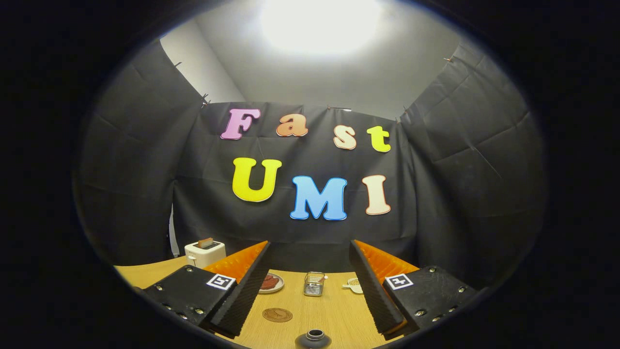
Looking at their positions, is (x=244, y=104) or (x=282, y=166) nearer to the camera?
(x=282, y=166)

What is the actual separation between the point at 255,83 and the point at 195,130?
1820mm

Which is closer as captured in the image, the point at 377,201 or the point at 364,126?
the point at 377,201

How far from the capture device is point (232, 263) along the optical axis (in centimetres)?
9.3

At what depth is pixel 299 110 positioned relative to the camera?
3.766ft

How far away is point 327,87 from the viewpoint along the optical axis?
82.49 inches

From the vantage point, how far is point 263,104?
46.35 inches

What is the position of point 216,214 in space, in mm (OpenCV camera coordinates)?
(-620, 243, 861)

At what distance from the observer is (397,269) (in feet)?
0.28

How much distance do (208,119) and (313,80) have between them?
1.75m

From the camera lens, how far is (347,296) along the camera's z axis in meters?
0.44

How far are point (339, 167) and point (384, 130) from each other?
21.24 inches

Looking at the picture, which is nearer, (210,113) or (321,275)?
(321,275)

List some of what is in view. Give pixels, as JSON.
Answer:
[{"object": "round coaster", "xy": [277, 315]}, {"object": "bottle", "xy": [313, 339]}]

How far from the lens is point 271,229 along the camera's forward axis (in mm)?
848

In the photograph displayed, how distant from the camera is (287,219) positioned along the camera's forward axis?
866 mm

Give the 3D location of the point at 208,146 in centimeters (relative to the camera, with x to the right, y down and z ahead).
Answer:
(-82.7, -31.3, 102.3)

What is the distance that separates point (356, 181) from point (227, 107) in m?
1.34
